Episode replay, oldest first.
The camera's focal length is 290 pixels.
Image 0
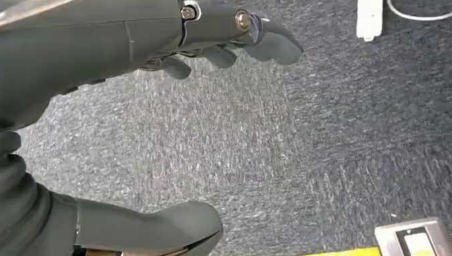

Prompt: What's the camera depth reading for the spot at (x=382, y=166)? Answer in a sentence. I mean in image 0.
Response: In camera coordinates, the spot at (x=382, y=166) has a depth of 61.2cm.

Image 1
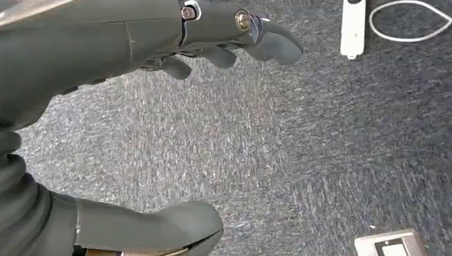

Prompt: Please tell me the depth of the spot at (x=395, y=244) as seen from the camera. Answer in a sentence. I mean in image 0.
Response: The camera sees the spot at (x=395, y=244) at a depth of 55.8cm.

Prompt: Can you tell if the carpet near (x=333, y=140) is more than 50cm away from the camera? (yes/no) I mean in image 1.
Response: yes

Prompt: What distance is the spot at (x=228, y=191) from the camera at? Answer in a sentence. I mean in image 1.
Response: The spot at (x=228, y=191) is at a depth of 71.9cm.

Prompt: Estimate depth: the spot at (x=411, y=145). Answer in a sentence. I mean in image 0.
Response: The spot at (x=411, y=145) lies at roughly 60.5cm from the camera.

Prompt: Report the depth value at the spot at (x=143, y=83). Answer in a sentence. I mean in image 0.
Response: The range from the camera to the spot at (x=143, y=83) is 93.7cm.

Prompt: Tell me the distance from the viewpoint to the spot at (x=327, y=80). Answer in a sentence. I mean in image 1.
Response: The z-distance from the camera to the spot at (x=327, y=80) is 74.4cm.

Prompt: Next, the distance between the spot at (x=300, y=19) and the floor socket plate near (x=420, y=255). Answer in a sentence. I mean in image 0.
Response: The actual distance between the spot at (x=300, y=19) and the floor socket plate near (x=420, y=255) is close to 61.9cm.

